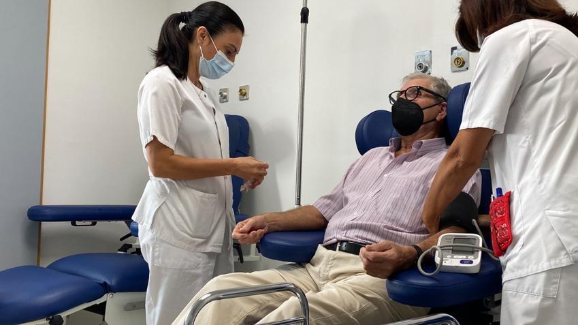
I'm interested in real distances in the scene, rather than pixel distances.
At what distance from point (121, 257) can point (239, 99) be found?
1151 millimetres

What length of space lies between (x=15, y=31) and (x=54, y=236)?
3.61ft

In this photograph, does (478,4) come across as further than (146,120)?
No

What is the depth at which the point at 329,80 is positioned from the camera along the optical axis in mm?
2895

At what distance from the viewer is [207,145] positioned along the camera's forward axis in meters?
2.21

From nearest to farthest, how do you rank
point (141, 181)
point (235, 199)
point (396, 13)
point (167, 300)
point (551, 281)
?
point (551, 281)
point (167, 300)
point (396, 13)
point (235, 199)
point (141, 181)

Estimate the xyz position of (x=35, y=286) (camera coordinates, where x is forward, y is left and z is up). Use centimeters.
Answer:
(234, 98, -48)

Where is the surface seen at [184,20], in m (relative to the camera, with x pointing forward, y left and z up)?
(2.26, 0.39, 0.53)

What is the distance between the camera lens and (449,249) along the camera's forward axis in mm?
1397

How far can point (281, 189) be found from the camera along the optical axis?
3.12m

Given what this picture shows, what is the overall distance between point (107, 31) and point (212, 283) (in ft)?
7.76

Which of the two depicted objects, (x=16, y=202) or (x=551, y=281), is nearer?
(x=551, y=281)

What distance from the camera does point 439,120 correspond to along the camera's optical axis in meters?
2.05

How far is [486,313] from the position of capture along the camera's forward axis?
1.55 metres

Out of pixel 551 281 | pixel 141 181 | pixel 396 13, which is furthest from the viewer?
pixel 141 181

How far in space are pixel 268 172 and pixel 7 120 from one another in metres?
1.36

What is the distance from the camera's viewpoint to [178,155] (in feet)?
6.78

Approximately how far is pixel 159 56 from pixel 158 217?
61cm

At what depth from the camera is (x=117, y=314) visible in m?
2.46

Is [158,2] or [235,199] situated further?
[158,2]

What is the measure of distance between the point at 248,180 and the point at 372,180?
0.44m

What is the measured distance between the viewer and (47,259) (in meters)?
3.26

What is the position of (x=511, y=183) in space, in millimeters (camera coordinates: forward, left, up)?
(1349, -509, -48)
